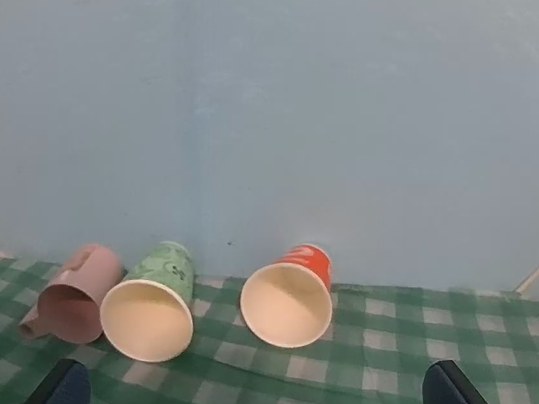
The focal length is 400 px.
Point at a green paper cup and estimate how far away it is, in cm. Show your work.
Pixel: (146, 313)
Edge pixels: (145, 361), (148, 254)
Size in pixels = √((148 − 145)² + (361 − 254)²) = 107 px
True size ≈ 10.3 cm
Depth = focal length × true size ÷ size in pixels = 400 × 10.3 ÷ 107 = 38.5 cm
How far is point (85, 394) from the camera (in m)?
0.099
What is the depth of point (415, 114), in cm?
37.0
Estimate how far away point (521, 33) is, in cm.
30.2
